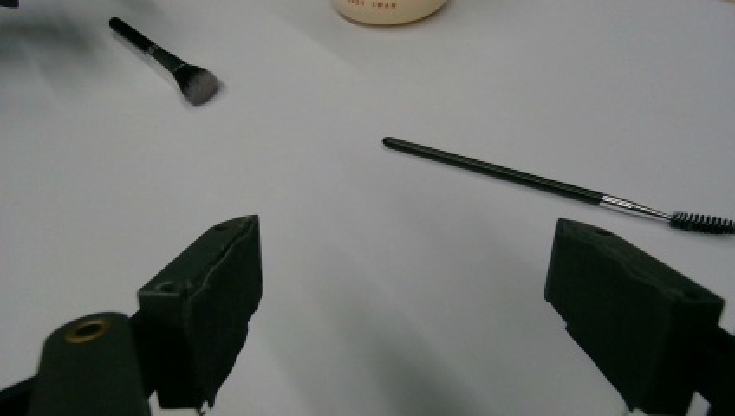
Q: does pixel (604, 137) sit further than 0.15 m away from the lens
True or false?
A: true
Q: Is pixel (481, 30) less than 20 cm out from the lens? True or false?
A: false
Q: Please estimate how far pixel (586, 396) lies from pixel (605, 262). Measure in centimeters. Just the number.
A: 8.8
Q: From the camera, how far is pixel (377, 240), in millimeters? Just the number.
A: 181
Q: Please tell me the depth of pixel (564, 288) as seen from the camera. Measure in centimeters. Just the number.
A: 8.9
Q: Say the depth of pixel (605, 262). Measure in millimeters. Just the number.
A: 76
